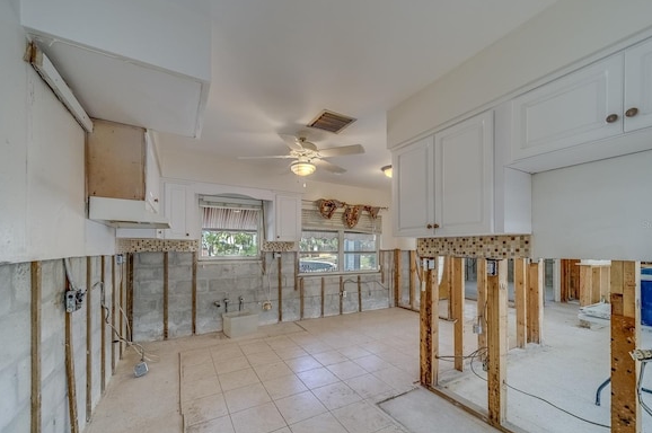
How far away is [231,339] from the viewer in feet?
13.3

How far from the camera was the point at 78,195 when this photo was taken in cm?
184

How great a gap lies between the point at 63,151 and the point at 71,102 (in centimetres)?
29

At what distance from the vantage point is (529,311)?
391cm

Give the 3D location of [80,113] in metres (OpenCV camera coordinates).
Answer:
(-1.54, -0.64, 1.75)

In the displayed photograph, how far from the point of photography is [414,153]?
8.06 ft

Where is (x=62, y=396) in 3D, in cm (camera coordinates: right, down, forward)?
(-167, 114, 171)

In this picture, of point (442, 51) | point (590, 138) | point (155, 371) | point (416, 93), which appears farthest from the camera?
point (155, 371)

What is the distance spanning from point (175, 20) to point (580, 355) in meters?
5.21

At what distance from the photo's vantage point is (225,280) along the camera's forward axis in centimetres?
461

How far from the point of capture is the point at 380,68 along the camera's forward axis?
2127 millimetres

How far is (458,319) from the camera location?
3192 millimetres

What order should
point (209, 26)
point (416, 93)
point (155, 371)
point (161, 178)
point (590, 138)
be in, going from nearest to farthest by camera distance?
point (590, 138) → point (209, 26) → point (416, 93) → point (155, 371) → point (161, 178)

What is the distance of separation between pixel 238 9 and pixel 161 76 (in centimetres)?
57

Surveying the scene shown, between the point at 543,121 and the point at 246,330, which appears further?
the point at 246,330

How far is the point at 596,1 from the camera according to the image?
1.41 meters

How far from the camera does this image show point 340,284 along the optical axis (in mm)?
5783

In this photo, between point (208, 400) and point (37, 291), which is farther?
point (208, 400)

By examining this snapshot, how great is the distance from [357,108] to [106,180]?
7.14 ft

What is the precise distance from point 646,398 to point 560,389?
66 centimetres

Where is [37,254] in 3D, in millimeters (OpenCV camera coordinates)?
(-1389, 186, 1319)

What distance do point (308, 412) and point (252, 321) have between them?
2.29 m

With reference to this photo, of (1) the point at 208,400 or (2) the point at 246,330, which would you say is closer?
(1) the point at 208,400
